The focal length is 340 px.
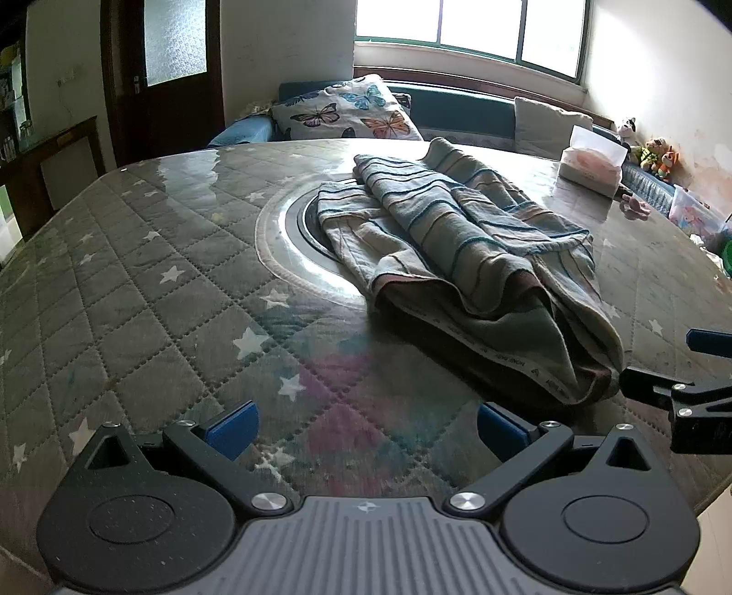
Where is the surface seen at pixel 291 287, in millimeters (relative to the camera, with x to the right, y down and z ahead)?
(-57, -25, 245)

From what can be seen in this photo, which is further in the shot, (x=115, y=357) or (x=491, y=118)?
(x=491, y=118)

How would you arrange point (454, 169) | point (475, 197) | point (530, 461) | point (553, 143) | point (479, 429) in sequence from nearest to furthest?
point (530, 461) < point (479, 429) < point (475, 197) < point (454, 169) < point (553, 143)

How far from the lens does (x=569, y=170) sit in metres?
0.518

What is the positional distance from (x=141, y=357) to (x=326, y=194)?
0.269 meters

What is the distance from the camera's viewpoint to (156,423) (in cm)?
15.9

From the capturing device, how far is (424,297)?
215mm

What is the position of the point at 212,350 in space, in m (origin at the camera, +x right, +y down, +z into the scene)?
(-0.099, 0.019, 0.200)

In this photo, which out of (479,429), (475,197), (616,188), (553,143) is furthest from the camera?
(553,143)

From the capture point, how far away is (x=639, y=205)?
458 mm

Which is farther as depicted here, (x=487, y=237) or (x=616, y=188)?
(x=616, y=188)

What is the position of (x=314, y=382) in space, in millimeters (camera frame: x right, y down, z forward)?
(-30, 34, 188)

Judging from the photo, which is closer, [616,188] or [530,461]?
[530,461]

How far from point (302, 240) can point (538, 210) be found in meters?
0.241

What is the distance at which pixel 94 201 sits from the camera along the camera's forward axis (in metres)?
0.422

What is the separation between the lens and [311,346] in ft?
0.676

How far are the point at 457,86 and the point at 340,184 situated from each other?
7.114 feet

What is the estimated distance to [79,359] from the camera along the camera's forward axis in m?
0.187

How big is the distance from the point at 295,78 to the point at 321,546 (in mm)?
2146

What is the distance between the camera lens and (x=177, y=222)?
33.4cm

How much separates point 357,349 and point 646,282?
336 mm

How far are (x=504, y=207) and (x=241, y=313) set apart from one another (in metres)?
0.287

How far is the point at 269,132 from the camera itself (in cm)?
126.3
